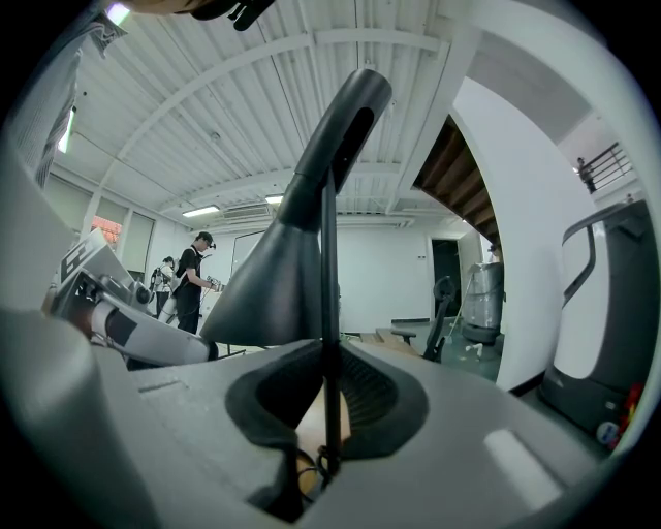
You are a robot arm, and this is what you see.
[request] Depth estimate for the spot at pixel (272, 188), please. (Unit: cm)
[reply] About 267 centimetres
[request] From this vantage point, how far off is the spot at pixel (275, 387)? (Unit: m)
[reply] About 0.07 metres
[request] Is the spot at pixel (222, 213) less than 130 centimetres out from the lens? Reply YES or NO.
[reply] NO
